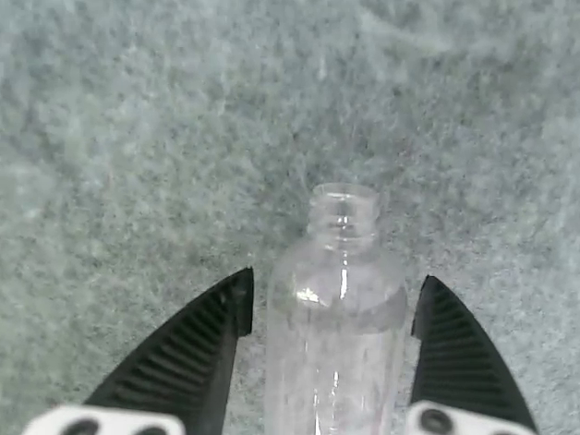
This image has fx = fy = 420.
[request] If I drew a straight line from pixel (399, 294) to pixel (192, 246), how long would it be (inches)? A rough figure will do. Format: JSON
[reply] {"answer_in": 3}
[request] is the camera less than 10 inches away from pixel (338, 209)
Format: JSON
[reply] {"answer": true}
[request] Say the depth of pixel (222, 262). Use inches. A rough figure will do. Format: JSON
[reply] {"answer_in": 6}
